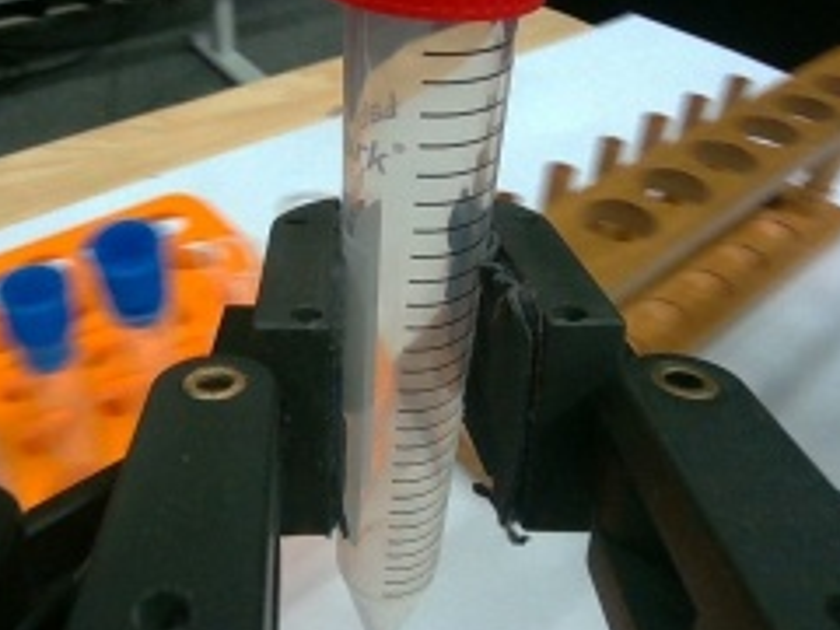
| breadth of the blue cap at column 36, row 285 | 1.2 centimetres. |
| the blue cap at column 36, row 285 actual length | 2.2 centimetres. |
